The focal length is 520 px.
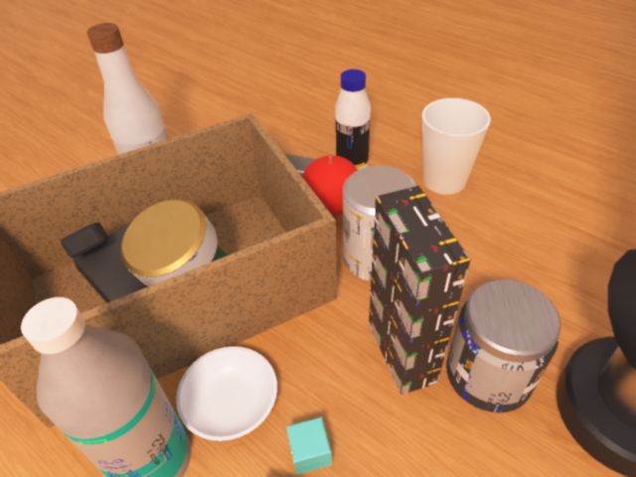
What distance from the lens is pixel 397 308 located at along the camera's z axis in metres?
0.423

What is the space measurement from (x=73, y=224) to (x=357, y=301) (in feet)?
1.060

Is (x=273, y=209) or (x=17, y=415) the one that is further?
(x=273, y=209)

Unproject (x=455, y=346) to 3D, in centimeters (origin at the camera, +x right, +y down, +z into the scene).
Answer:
(11.9, 9.3, 44.9)

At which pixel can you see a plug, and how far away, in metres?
(83,239), 0.470 metres

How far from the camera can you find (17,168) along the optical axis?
737mm

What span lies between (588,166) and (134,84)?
576 millimetres

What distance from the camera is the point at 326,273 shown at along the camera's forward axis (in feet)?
1.701

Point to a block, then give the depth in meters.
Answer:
(309, 445), 0.421 meters

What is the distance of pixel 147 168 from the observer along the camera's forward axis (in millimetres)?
569

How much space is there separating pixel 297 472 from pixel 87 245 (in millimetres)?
272

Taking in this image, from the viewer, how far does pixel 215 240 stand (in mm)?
490

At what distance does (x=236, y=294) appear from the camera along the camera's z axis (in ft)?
1.554

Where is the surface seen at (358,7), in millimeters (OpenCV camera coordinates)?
(82, -470, 1055)

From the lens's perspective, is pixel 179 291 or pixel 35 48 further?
pixel 35 48

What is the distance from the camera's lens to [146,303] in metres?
0.427

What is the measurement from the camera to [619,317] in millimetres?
374

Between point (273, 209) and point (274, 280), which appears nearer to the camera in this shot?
point (274, 280)

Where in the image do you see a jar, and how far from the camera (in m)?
(502, 345), 0.397 m

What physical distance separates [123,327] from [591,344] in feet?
1.353

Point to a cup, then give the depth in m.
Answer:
(451, 150), 0.603 m
